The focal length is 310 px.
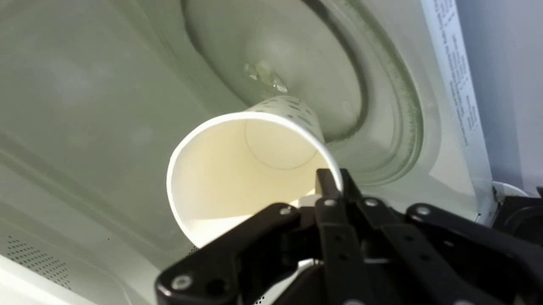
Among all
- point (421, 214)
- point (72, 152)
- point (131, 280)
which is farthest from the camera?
point (72, 152)

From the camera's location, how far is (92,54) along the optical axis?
1.110ft

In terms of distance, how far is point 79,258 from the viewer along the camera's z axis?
25.9 centimetres

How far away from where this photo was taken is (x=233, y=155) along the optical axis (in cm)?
21.4

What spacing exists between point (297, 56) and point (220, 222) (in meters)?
0.13

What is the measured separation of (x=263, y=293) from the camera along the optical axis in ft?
0.36

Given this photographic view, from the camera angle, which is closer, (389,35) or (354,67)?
(389,35)

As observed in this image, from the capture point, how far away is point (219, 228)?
188 mm

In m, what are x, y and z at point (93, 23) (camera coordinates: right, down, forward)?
(-0.193, -0.139, 0.333)

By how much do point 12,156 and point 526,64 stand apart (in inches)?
16.49

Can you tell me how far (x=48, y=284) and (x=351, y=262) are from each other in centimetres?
13.5

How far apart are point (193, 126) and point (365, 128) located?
0.839ft

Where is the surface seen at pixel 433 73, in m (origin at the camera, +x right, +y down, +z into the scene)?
(0.088, -0.044, 0.172)

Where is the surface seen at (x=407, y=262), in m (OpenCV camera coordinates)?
(0.037, 0.030, 0.086)

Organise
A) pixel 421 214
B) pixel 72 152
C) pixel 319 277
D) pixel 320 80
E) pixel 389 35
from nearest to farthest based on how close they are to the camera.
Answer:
1. pixel 319 277
2. pixel 421 214
3. pixel 389 35
4. pixel 320 80
5. pixel 72 152

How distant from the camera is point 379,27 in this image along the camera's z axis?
168 millimetres

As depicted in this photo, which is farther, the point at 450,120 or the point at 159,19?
the point at 159,19

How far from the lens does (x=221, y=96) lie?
36.9 cm

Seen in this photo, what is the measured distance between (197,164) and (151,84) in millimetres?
245

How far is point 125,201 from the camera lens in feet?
1.25

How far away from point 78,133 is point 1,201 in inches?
4.66

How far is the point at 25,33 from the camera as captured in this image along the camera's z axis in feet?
0.99

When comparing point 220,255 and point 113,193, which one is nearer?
point 220,255
